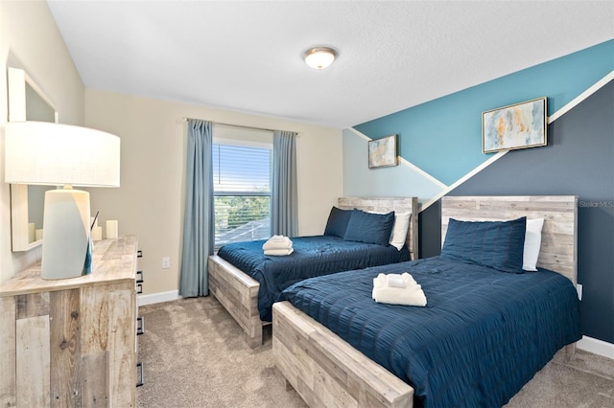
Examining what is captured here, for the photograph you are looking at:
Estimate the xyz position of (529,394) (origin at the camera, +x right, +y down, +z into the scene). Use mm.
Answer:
(1356, 1163, 1769)

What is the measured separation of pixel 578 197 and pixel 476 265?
94cm

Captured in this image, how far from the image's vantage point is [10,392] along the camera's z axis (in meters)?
1.05

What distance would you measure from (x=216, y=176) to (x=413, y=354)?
3146mm

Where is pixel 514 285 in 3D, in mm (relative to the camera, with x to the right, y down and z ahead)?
(1342, 530, 1872)

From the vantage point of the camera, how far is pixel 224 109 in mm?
3697

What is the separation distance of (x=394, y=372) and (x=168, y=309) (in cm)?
269

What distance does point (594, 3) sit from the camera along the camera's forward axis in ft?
5.62

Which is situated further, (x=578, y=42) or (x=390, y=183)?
(x=390, y=183)

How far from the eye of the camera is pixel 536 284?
77.4 inches

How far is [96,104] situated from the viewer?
3055 mm

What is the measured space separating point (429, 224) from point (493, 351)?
213 cm

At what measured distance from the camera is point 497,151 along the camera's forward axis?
2.75m

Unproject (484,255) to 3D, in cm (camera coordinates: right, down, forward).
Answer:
(143, 42, 234)

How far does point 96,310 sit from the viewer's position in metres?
1.14

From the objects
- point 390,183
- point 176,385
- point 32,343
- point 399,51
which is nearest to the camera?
point 32,343

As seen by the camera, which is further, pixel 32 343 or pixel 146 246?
pixel 146 246

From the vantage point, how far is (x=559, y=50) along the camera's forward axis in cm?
224

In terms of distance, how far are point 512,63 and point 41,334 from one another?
3496 mm

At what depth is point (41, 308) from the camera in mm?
1080

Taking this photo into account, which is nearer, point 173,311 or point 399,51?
point 399,51

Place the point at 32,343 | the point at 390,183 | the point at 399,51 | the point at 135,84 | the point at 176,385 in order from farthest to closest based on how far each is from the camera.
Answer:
the point at 390,183, the point at 135,84, the point at 399,51, the point at 176,385, the point at 32,343

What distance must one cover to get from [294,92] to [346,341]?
2.55 meters
